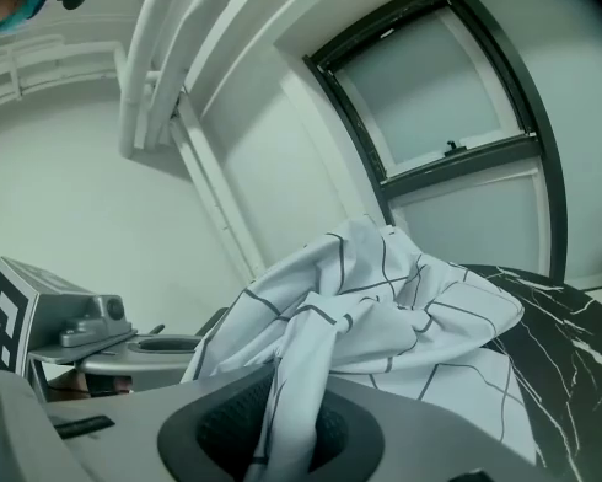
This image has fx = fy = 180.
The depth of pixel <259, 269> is 1.050 m.
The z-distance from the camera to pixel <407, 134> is 0.858 m.
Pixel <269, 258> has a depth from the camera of 1.275 m.
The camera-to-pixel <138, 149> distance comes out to 1.038 m.
